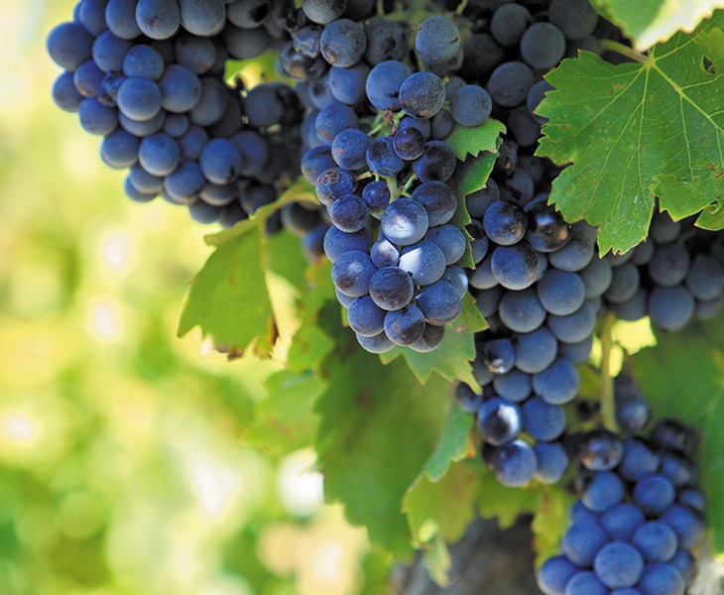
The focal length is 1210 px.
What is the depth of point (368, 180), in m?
0.379
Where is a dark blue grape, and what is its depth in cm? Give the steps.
Pixel: (387, 84)
Edge pixels: (378, 108), (395, 60)
Apparent size = sqrt((395 - 378)**2 + (108 - 60)**2) = 51 px
Real size ~ 1.6 cm
Distance from the camera = focal length * real size / apparent size = 1210 * 1.6 / 51 = 38.0 cm
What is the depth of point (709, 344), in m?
0.474
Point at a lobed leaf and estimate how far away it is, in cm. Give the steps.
Pixel: (376, 438)
Edge pixels: (350, 333), (382, 545)
Apparent size = sqrt((382 - 350)**2 + (545 - 333)**2) = 214 px
Real size ~ 8.5 cm
Distance from the camera = focal length * real size / apparent size = 1210 * 8.5 / 214 = 48.1 cm
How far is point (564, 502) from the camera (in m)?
0.465
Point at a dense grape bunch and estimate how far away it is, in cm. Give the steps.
Pixel: (386, 170)
Edge pixels: (365, 24), (413, 348)
Apparent size = sqrt((413 - 365)**2 + (348 - 24)**2) = 328 px
Real size ~ 10.0 cm
Distance from the camera = focal length * real size / apparent size = 1210 * 10.0 / 328 = 36.9 cm
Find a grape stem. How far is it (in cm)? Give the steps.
Pixel: (607, 374)
Edge pixels: (606, 314), (608, 428)
Apparent size = sqrt((608 - 606)**2 + (428 - 314)**2) = 114 px
Real size ~ 4.2 cm
Distance from the camera = focal length * real size / apparent size = 1210 * 4.2 / 114 = 44.6 cm
